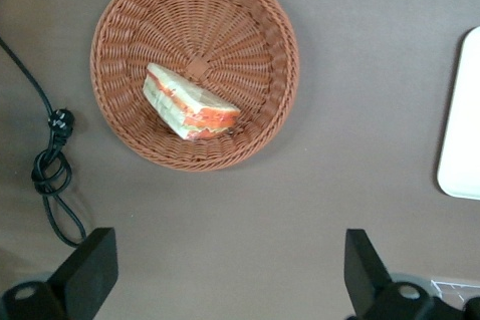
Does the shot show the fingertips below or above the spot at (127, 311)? above
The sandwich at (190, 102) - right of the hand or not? nope
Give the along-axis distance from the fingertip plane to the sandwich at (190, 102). 326 millimeters
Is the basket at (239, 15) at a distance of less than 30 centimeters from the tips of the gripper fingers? nope
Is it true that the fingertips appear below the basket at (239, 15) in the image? yep
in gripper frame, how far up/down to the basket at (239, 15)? up: 122 millimeters
